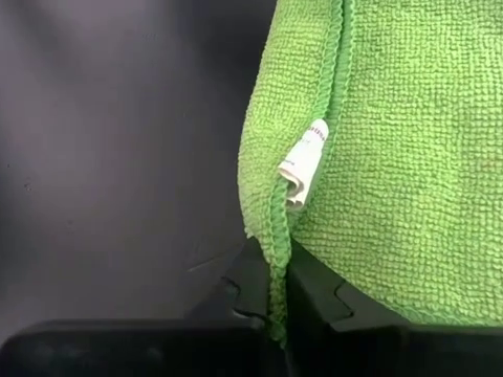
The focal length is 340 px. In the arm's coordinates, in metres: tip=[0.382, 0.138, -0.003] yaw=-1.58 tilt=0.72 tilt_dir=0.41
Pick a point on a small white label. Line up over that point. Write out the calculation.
Small white label: pixel (303, 162)
Spot straight below the gripper: (276, 247)
Offset right in the image: about 0.013 m
Offset up in the image: about 0.020 m
Image right, in the arm's axes = (cos(yaw), sin(yaw)) = (cos(-1.58), sin(-1.58)) = (-0.009, -1.000)
Image up, in the arm's axes = (-sin(yaw), cos(yaw)) = (1.000, -0.009)
Move = offset right * image right + offset up * image up = 0.013 * (-0.009, -1.000) + 0.020 * (1.000, -0.009) = (0.020, -0.013) m
New position = tip + move = (0.382, 0.138) + (0.020, -0.013) = (0.402, 0.125) m
Distance to move = sqrt(0.020^2 + (-0.013)^2) = 0.024 m
Already lined up (within 0.02 m)? 0.024 >= 0.02, so no
